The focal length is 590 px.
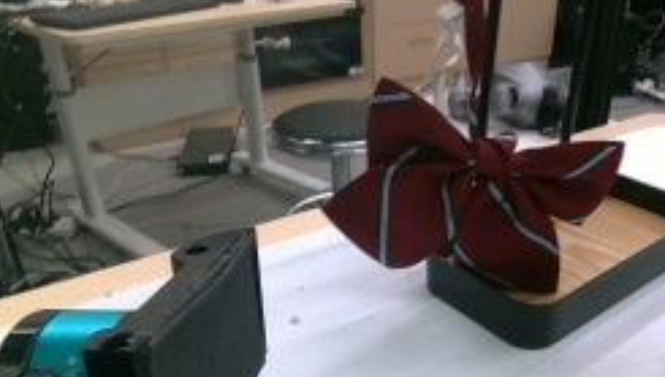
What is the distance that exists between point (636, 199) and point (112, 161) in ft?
7.433

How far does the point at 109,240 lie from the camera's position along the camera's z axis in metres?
1.726

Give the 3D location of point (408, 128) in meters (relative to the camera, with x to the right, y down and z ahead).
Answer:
(0.038, -0.030, 0.293)

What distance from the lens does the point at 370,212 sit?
31.7cm

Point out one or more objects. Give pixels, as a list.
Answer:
- striped bow tie (473, 196)

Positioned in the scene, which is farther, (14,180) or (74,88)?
(14,180)

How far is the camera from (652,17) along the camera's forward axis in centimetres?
328.6

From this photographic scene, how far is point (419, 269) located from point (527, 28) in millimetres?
3203

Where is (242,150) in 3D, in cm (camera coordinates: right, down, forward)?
(-34.0, -14.5, 240.4)

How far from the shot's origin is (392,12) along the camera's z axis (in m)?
2.896

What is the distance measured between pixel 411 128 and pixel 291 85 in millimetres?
2697

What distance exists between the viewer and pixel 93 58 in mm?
2451

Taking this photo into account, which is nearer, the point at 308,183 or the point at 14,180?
the point at 308,183

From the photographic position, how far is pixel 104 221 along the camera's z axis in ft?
5.861

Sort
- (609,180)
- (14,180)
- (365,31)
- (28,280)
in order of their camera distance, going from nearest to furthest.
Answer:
1. (609,180)
2. (28,280)
3. (14,180)
4. (365,31)

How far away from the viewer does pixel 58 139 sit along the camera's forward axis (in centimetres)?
268.3

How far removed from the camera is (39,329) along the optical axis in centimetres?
8.1

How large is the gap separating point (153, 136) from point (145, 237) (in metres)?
0.996
